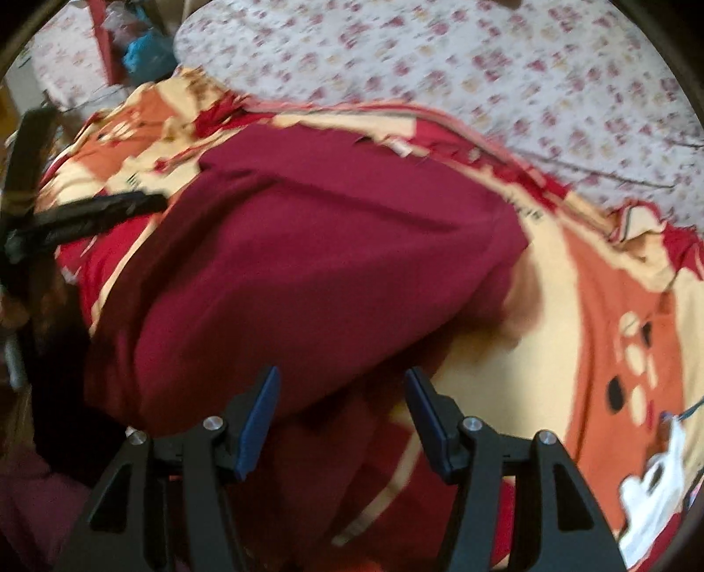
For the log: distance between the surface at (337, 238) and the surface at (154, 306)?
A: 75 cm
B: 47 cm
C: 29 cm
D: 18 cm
D
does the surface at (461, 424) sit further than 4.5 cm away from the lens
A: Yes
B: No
A
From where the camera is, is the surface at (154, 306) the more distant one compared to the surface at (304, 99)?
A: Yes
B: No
B
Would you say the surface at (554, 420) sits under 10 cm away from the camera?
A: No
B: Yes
A
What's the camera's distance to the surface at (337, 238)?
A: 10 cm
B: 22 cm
B
